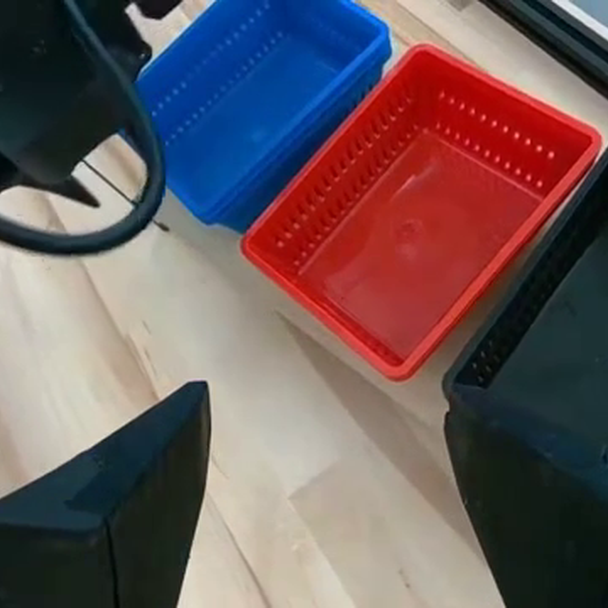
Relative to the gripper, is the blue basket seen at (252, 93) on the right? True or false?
False
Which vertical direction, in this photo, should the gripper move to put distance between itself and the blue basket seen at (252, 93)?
down
